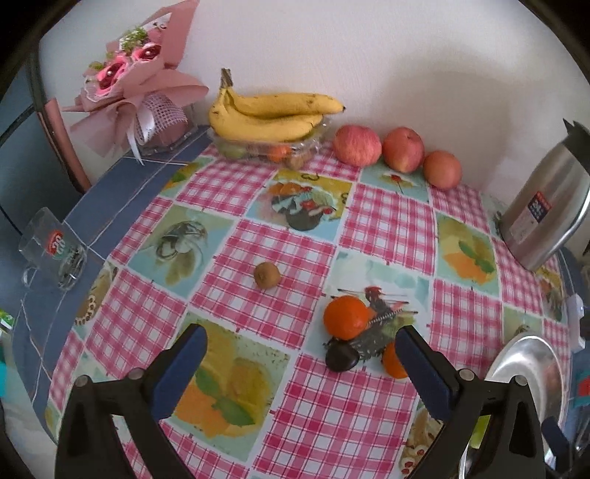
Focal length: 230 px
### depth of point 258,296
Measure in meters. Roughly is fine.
0.22

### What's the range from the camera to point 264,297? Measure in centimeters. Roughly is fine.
22

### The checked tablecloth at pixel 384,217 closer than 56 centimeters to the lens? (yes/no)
Yes.

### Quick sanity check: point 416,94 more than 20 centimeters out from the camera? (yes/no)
Yes.

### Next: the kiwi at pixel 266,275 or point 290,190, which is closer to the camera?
kiwi at pixel 266,275

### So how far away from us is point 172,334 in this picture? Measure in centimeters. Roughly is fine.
19

